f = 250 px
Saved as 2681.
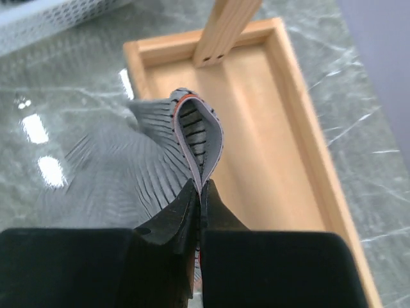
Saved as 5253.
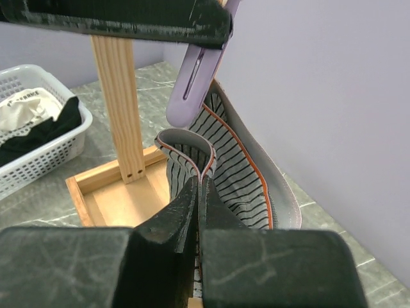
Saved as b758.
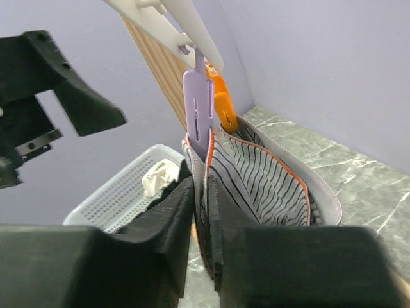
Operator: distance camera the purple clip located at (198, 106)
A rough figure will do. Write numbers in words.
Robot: one hundred fifty-nine millimetres
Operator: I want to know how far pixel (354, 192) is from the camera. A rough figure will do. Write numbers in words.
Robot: five hundred eleven millimetres
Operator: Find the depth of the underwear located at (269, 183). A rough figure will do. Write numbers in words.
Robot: one hundred eighty-nine millimetres
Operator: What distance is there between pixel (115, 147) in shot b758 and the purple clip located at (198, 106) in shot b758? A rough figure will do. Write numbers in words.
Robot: six hundred sixty-four millimetres
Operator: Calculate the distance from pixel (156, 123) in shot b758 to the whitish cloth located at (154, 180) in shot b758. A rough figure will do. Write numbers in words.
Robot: one hundred seventy-seven millimetres
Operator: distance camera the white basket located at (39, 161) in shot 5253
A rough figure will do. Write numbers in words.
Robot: four hundred sixty millimetres
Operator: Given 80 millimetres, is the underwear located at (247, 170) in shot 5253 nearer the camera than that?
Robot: no
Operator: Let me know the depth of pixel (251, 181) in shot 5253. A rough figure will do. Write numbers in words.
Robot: one hundred ninety-three millimetres
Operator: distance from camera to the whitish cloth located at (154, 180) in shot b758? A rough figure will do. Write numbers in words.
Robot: seven hundred forty-four millimetres
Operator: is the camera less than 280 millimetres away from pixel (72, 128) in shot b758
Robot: no
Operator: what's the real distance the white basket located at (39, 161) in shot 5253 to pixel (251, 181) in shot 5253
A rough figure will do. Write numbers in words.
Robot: four hundred thirty-seven millimetres
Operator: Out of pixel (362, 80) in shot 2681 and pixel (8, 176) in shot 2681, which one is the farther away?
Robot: pixel (362, 80) in shot 2681
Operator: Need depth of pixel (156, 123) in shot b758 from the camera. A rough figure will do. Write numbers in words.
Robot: seven hundred eighty-seven millimetres
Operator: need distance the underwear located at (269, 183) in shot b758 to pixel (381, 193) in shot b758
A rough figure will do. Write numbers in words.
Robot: four hundred twenty-one millimetres
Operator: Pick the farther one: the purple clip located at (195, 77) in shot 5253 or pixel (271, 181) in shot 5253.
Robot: pixel (271, 181) in shot 5253
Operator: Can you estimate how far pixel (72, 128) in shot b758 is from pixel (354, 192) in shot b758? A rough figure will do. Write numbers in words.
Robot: seven hundred twelve millimetres
